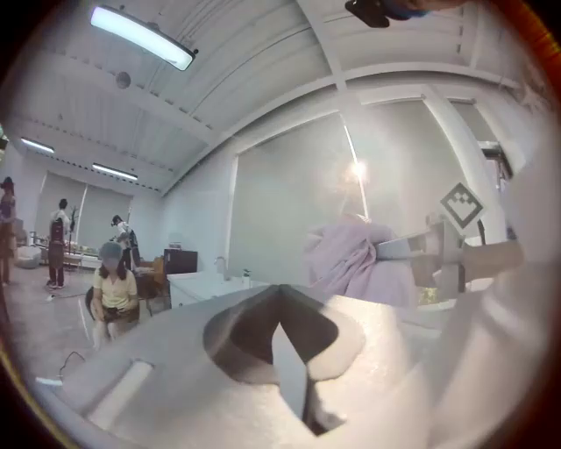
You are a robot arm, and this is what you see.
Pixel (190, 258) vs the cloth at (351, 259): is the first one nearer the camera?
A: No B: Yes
A
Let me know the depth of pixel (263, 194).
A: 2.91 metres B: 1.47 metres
B
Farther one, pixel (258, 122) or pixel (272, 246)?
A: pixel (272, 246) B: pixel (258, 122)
B
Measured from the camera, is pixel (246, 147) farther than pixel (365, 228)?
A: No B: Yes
B
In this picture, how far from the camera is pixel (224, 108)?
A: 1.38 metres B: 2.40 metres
A
